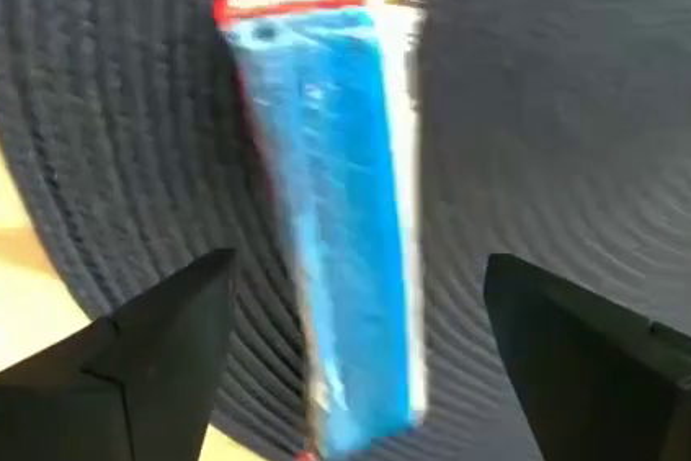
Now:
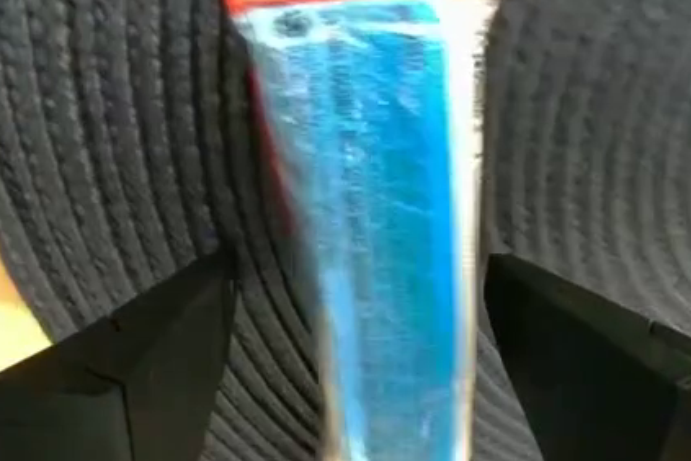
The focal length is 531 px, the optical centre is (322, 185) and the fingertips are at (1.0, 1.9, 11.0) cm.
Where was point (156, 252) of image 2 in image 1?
[164, 221]
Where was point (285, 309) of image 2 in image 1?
[270, 264]
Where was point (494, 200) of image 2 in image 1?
[430, 160]
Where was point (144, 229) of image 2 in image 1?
[154, 202]
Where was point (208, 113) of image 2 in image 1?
[203, 103]
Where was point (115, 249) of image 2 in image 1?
[130, 218]
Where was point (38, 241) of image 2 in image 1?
[67, 214]
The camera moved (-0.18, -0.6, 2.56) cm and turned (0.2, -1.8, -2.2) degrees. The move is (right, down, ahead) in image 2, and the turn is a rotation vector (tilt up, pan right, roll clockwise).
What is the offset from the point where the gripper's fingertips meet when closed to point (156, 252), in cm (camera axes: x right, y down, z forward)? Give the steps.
Same point in image 1: (164, 221)
Lens distortion: small
Corrected for the turn = (164, 221) rotated by (-0.2, 1.8, 2.2) degrees = (181, 217)
Parallax in y = 217 - 252 = -35 px
Pixels from centre = 217 - 185 = 32 px
Depth = (focal length * move down - pixels from centre * move ahead) / parallax = (531 * (-0.6) - 32 * 2.56) / (-35) = (-318.6 - 81.92) / (-35) = -400.52 / (-35) = 11.4 cm
Right of the camera = (x - centre x) * depth / focal length = (156 - 322) * 11.4 / 531 = -3.6 cm
Down from the camera = (y - centre y) * depth / focal length = (252 - 185) * 11.4 / 531 = 1.4 cm
Offset = (right, down, depth) - fingertips = (-3.6, 1.4, 11.4) - (1.0, 1.9, 11.0) = (-4.6, -0.5, 0.4) cm
If I closed now, would that point be between the fingertips? maybe
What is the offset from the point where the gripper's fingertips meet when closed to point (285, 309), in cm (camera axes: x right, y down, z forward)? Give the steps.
Same point in image 1: (270, 264)
Lens distortion: small
Corrected for the turn = (270, 264) rotated by (-0.2, 1.8, 2.2) degrees = (284, 264)
Parallax in y = 264 - 309 = -45 px
Pixels from centre = 264 - 185 = 79 px
Depth = (focal length * move down - pixels from centre * move ahead) / parallax = (531 * (-0.6) - 79 * 2.56) / (-45) = (-318.6 - 202.24) / (-45) = -520.84 / (-45) = 11.6 cm
Right of the camera = (x - centre x) * depth / focal length = (285 - 322) * 11.6 / 531 = -0.8 cm
Down from the camera = (y - centre y) * depth / focal length = (309 - 185) * 11.6 / 531 = 2.7 cm
Offset = (right, down, depth) - fingertips = (-0.8, 2.7, 11.6) - (1.0, 1.9, 11.0) = (-1.8, 0.8, 0.6) cm
If I closed now, would that point be between the fingertips? yes
